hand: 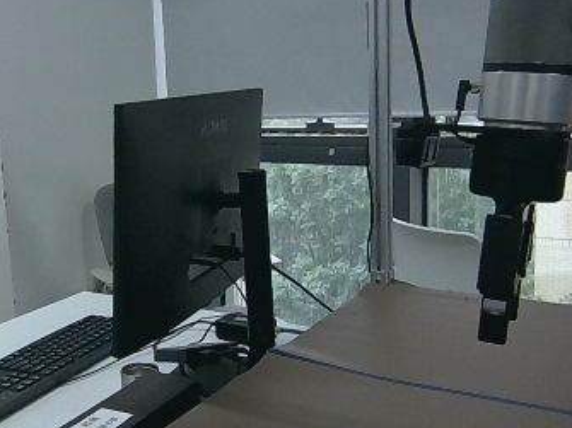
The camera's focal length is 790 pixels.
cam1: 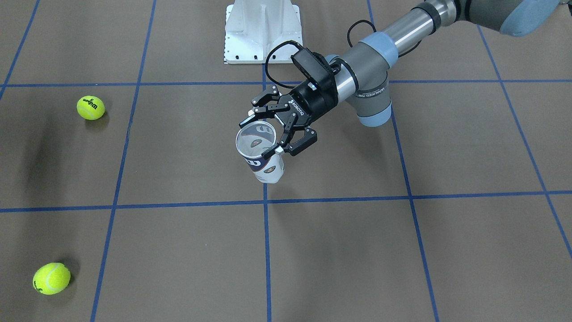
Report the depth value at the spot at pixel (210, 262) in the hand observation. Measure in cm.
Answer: 121.3 centimeters or so.
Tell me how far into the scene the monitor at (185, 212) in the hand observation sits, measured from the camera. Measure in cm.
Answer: About 111.1 centimeters from the camera.
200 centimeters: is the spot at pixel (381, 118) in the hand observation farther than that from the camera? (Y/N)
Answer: N
